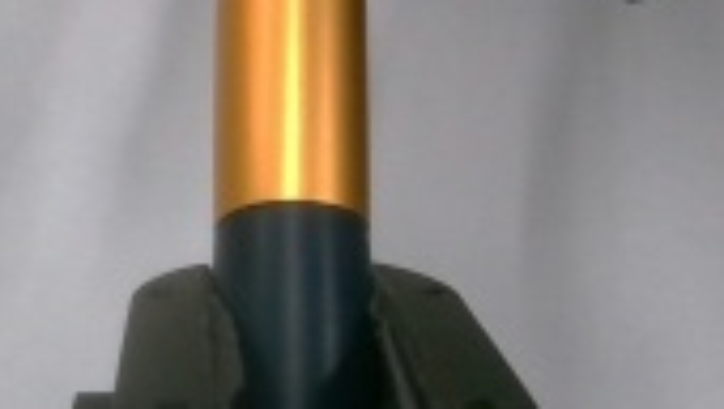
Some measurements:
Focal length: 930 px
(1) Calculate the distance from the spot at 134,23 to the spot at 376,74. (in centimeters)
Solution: 5.7
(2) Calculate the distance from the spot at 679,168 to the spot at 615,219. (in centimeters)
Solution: 2.5
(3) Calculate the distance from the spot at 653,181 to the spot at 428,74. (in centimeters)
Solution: 5.7
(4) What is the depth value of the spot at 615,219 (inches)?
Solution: 8.6
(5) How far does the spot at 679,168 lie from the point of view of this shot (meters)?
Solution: 0.232
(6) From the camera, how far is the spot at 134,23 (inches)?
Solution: 8.2
